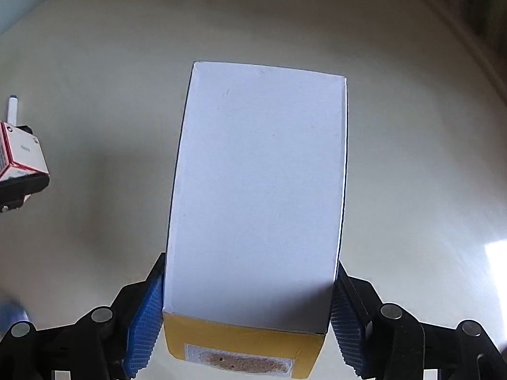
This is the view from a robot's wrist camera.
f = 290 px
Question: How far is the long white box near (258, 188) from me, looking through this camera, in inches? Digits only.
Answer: 4

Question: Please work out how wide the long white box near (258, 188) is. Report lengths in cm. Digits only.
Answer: 6

